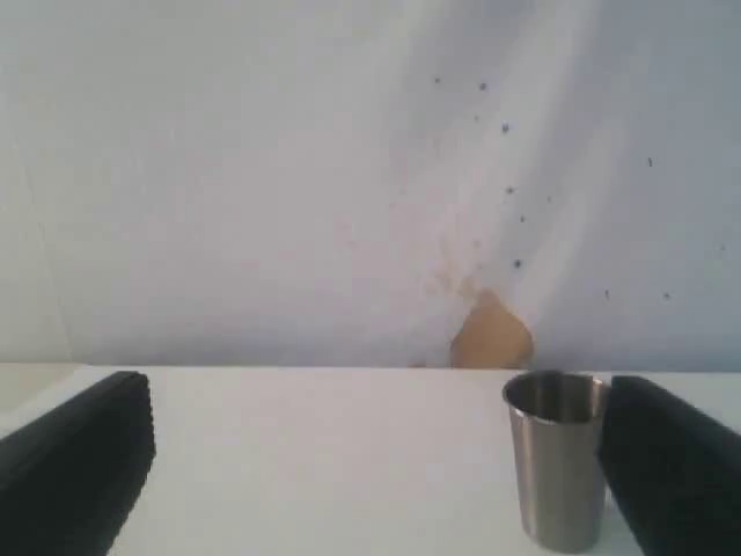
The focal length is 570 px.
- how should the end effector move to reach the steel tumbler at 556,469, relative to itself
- 137 millimetres to the right, 228 millimetres down and 241 millimetres forward
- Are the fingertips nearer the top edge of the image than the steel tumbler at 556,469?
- yes
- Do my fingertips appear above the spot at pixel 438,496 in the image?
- yes
